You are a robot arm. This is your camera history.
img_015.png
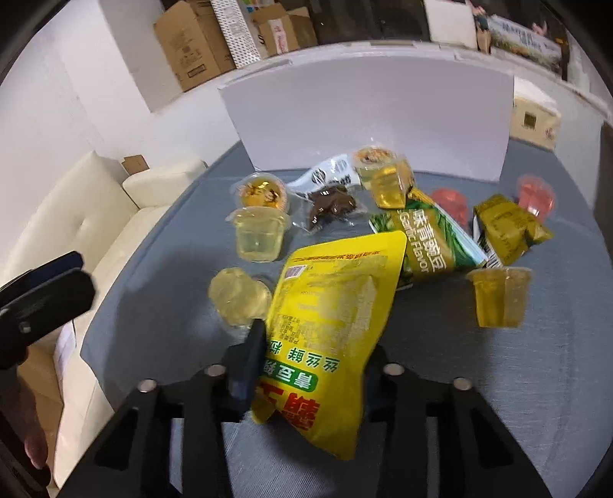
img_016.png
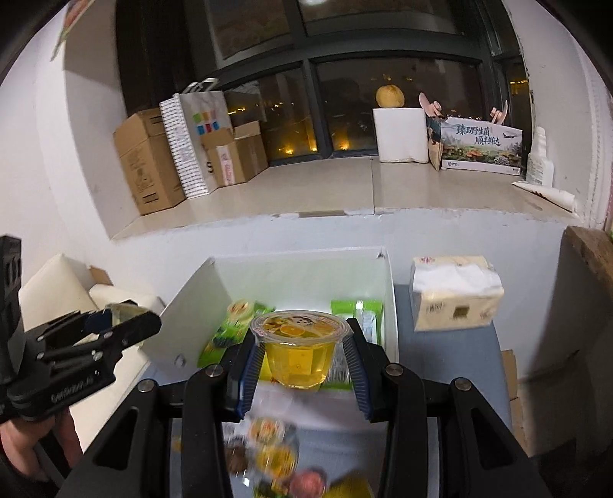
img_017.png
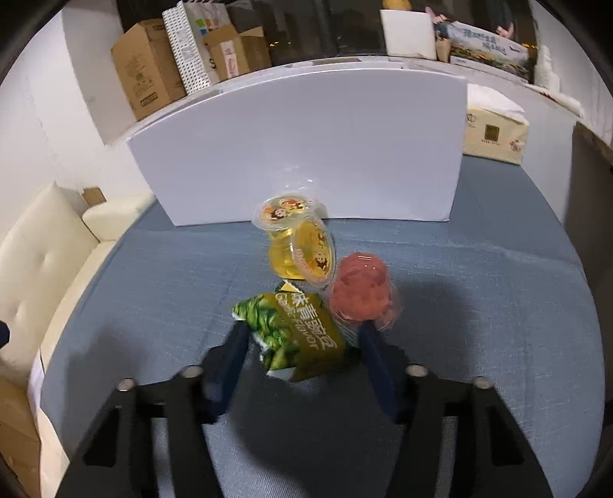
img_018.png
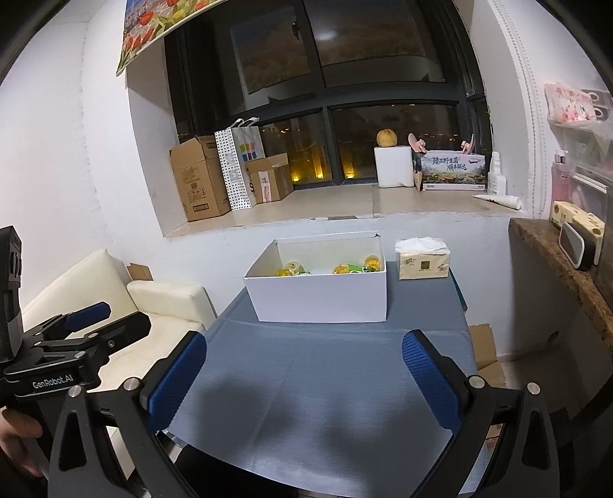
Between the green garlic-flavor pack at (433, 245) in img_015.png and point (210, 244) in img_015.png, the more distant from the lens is point (210, 244) in img_015.png.
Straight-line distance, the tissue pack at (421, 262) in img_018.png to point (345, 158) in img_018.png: 80.2 cm.
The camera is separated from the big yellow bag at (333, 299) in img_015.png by 10.7 cm.
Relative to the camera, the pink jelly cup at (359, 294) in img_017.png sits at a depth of 11.5 cm.
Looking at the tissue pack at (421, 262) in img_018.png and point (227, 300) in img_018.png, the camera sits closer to the tissue pack at (421, 262) in img_018.png.
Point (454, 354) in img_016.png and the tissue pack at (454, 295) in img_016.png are 8.7 cm apart.
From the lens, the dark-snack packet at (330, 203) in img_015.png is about 17.8 cm away.
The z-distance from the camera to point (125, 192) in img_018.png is 89.3 cm.
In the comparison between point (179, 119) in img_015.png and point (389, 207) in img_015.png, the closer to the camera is point (389, 207) in img_015.png.
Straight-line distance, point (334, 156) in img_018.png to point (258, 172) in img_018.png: 39.4 cm.
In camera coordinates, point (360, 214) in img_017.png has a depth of 18.4 cm.
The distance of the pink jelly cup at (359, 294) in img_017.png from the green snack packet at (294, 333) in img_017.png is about 3.8 cm.
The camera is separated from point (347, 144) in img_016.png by 82.9 cm.
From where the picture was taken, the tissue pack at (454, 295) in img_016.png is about 25.7 cm away.
